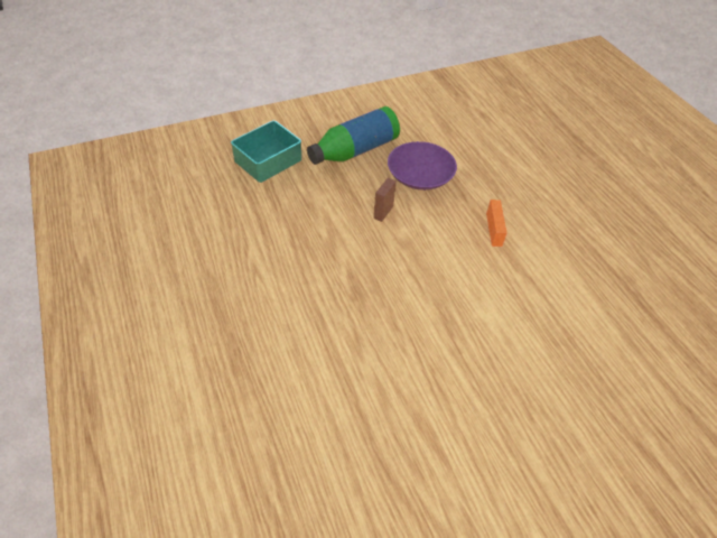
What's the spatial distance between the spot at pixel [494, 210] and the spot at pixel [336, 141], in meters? 0.257
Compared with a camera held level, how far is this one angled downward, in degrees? 51
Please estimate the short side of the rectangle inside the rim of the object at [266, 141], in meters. 0.068
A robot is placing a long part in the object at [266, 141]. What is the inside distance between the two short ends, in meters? 0.082
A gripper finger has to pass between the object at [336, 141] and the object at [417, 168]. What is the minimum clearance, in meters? 0.025
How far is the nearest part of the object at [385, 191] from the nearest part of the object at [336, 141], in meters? 0.096
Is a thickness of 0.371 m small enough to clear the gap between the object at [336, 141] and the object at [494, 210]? No
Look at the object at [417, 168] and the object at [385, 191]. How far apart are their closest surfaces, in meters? 0.029
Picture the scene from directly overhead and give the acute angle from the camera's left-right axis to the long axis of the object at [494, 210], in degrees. 89
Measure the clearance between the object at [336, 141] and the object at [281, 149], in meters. 0.013
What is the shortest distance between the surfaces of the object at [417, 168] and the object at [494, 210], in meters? 0.068
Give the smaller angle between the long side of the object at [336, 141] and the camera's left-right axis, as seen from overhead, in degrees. 36
